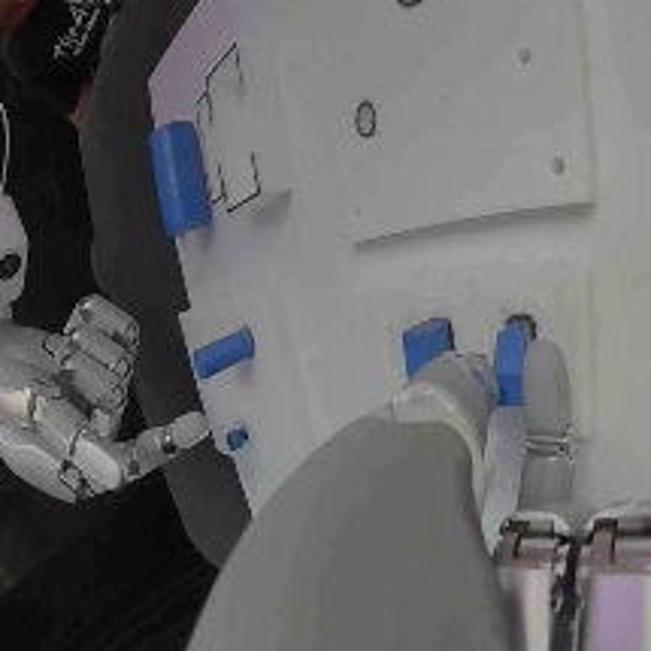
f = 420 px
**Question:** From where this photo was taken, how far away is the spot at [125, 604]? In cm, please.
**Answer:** 118.8 centimetres

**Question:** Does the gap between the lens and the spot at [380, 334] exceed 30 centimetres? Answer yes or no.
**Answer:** No

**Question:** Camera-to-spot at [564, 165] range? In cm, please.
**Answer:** 11.3 centimetres

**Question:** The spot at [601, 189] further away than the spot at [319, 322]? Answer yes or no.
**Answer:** No

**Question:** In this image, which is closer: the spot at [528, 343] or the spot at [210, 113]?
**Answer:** The spot at [528, 343]

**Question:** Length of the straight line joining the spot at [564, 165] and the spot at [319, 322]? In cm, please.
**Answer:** 14.9 centimetres

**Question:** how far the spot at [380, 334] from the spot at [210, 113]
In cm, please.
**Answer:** 16.1 centimetres

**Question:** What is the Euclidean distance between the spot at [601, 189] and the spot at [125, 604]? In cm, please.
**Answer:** 150.8 centimetres

